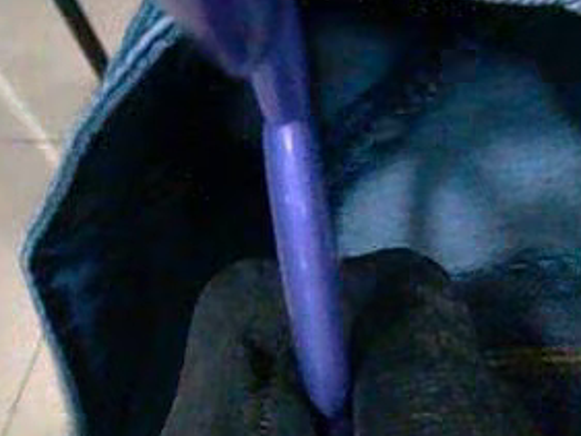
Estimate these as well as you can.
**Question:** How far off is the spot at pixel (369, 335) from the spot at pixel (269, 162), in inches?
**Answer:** roughly 0.7 in

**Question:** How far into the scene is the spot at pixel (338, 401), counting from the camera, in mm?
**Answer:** roughly 70 mm

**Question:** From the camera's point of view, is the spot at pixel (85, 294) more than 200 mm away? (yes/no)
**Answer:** no

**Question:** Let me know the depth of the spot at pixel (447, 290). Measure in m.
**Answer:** roughly 0.079 m

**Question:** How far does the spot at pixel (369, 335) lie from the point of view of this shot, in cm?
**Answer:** roughly 7.1 cm

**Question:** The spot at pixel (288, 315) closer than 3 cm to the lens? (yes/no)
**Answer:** no

